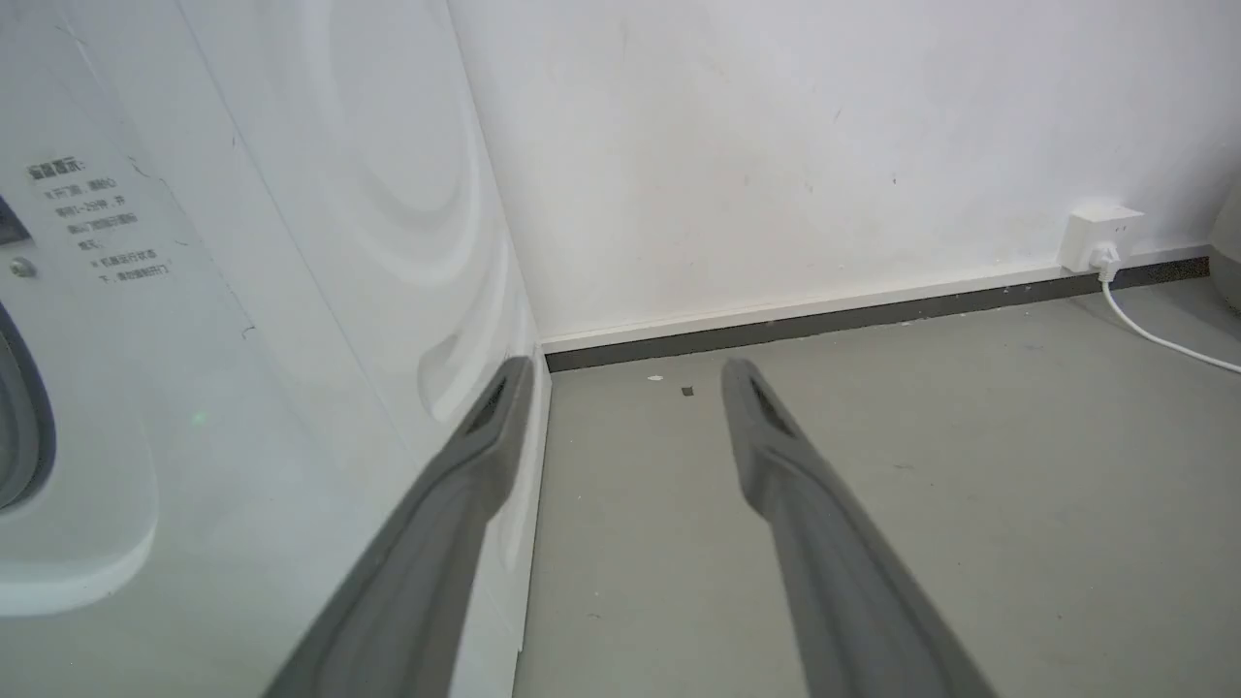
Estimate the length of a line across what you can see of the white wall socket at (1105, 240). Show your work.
Real size: about 9.9 cm
Endpoints: (1066, 228), (1130, 249)
Apparent size = sqrt((1130 - 1066)^2 + (249 - 228)^2) = 67 px
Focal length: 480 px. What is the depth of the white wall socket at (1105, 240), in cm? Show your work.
Depth = focal length * real size / apparent size = 480 * 9.9 / 67 = 70.9 cm
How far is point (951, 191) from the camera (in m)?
0.697
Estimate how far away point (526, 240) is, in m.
0.714
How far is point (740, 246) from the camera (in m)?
0.731
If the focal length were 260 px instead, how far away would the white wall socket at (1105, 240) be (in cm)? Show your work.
Depth = focal length * real size / apparent size = 260 * 9.9 / 67 = 38.4 cm
